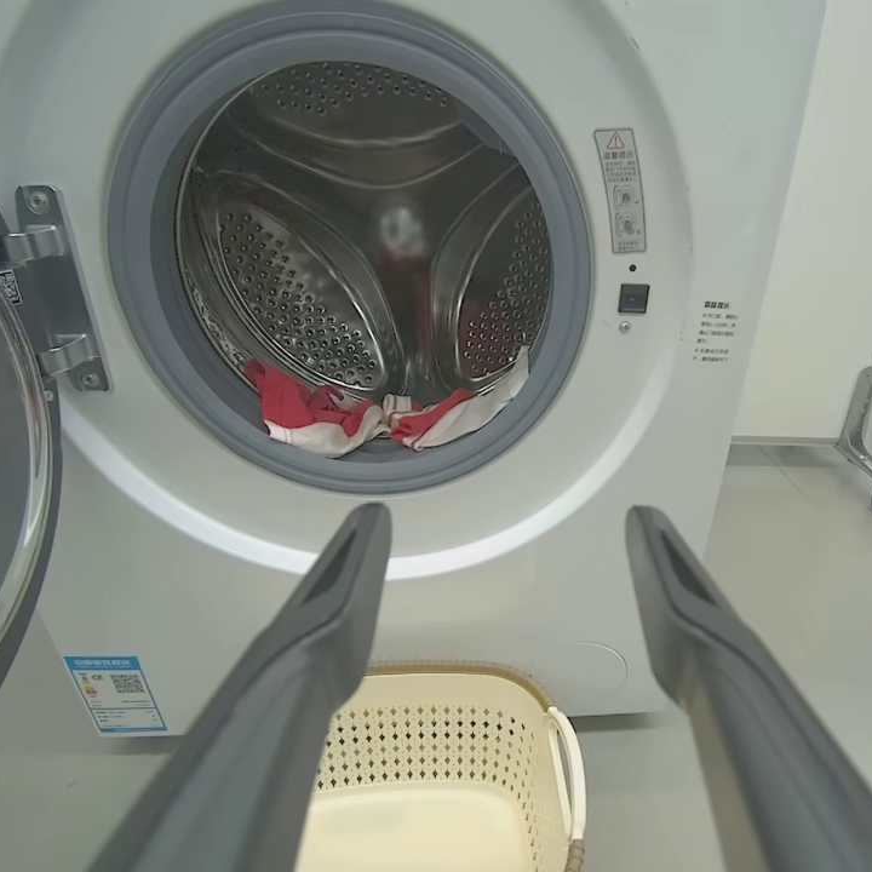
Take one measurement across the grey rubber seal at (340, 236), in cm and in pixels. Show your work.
Actual span ≈ 34.0 cm
Endpoints: (170, 66), (531, 427)
Span in the image = √((531 - 170)² + (427 - 66)²) = 511 px
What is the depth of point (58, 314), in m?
0.406
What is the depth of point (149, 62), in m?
0.356
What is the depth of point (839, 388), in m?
1.215
